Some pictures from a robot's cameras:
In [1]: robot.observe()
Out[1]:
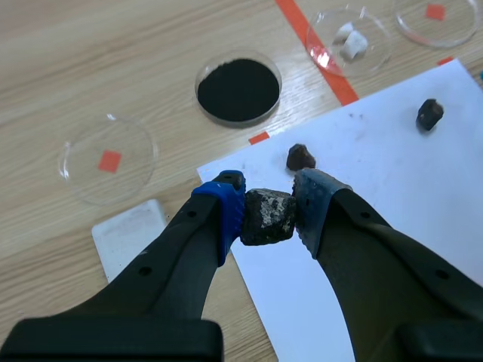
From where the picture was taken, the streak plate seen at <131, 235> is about 24.8 cm away.
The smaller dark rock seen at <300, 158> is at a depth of 26.1 cm.
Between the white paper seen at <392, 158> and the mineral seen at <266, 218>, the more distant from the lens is the white paper.
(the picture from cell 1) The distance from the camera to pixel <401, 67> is 30.7 cm.
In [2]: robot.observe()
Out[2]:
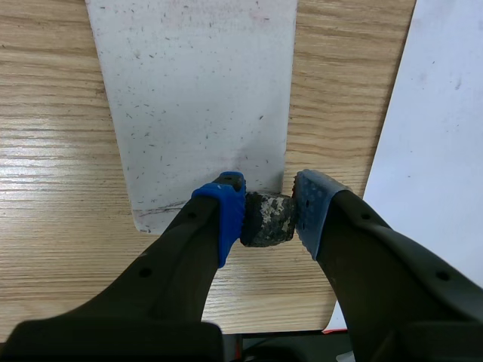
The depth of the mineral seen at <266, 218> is 12.5 cm.
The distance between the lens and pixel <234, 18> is 8.5 cm.
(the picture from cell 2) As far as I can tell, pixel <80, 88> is 10.4 cm from the camera.
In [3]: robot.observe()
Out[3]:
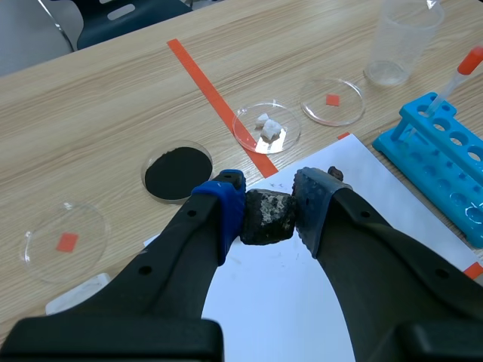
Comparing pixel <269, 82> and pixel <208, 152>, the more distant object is pixel <269, 82>.
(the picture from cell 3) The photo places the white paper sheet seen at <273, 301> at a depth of 28.7 cm.
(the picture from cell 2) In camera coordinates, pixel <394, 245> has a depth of 8.3 cm.
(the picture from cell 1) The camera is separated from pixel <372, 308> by 8.9 cm.
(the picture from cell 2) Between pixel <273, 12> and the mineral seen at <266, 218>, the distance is 7.5 cm.
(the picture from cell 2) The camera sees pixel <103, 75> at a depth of 9.1 cm.
